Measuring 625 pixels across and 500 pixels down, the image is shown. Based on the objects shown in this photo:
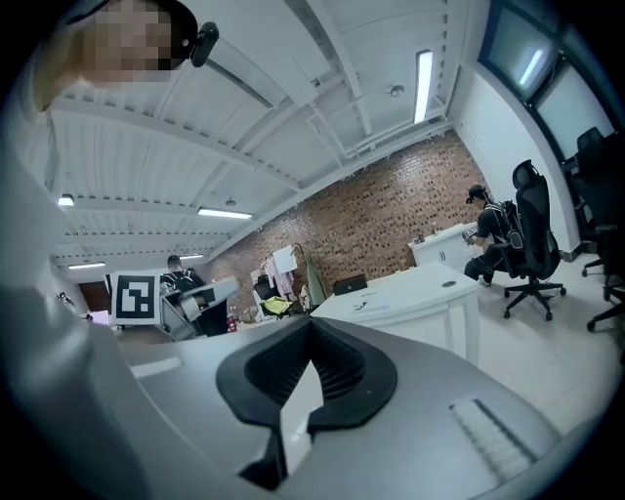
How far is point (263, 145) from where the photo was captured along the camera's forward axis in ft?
6.208

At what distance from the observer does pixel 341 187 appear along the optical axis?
9.092 feet

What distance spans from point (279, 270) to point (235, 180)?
197.6 cm

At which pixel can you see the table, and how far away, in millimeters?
(420, 288), 558 millimeters

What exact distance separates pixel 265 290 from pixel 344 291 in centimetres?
229.3

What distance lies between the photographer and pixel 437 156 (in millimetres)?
1894

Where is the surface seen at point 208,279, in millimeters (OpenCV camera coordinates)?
(-4564, 1576, 5618)

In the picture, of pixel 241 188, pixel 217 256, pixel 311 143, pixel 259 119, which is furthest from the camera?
pixel 217 256

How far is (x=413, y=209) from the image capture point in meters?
2.175

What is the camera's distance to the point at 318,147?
2.313 meters

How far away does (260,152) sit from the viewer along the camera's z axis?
2.032 metres

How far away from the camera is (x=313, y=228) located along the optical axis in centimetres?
308.5

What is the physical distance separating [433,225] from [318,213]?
2129mm

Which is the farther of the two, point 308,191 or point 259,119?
point 308,191

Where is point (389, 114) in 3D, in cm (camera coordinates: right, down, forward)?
(125.0, -210.9, 178.2)

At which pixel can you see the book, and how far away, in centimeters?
(365, 306), 61.9 centimeters

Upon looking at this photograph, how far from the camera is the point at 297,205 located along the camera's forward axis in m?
3.272

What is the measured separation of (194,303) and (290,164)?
286.5cm

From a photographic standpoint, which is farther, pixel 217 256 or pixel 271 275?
pixel 217 256
